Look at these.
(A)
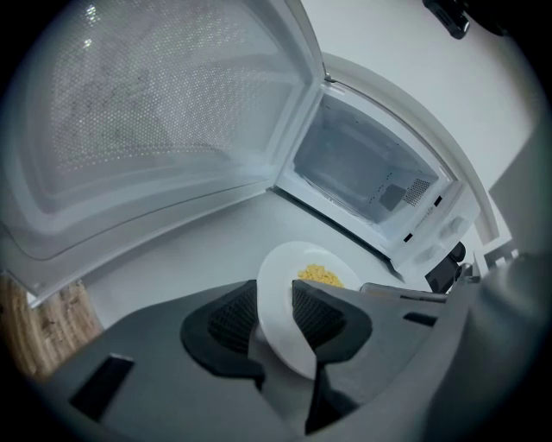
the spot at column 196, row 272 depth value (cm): 9.8
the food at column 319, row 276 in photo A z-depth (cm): 13.3
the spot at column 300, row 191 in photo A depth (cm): 26.5
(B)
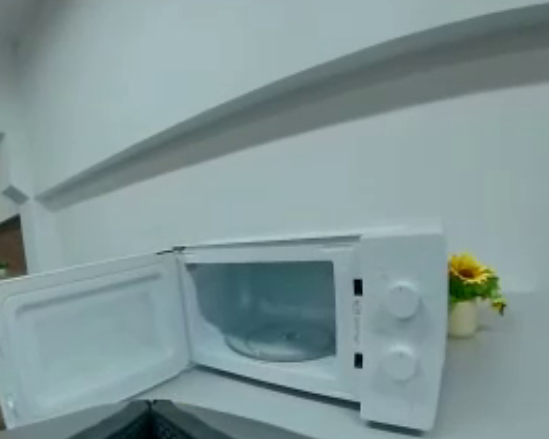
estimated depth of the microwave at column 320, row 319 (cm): 71.1
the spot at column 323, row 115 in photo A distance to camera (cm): 28.4
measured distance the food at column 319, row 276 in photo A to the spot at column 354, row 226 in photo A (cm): 17.5
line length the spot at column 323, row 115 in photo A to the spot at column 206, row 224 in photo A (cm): 38.3
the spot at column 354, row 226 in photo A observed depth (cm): 25.2
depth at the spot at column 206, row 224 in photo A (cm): 13.9
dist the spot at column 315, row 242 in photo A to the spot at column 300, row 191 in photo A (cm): 11.4
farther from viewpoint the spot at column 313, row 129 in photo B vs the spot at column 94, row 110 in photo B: spot at column 94, row 110 in photo B
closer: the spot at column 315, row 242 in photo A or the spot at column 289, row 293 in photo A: spot at column 289, row 293 in photo A
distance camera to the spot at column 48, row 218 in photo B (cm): 228.3
